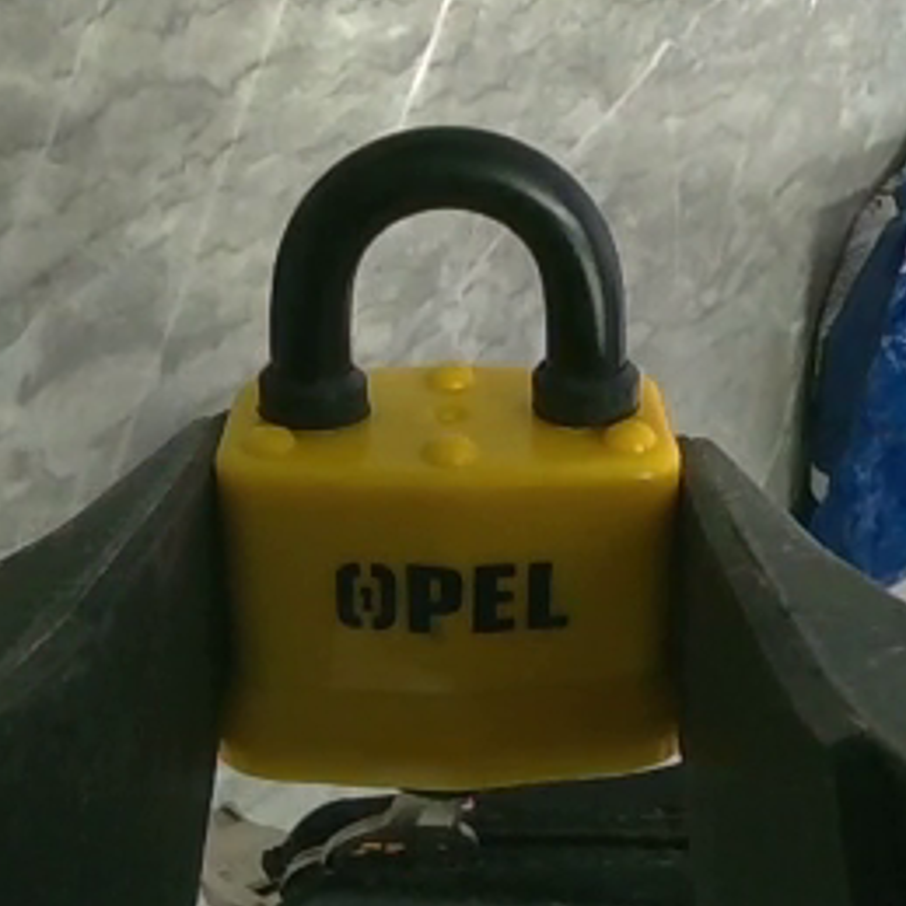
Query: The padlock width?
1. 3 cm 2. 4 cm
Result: 2
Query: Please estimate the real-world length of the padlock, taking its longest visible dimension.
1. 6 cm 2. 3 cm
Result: 1
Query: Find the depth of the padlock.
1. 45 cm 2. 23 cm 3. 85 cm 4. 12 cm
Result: 4
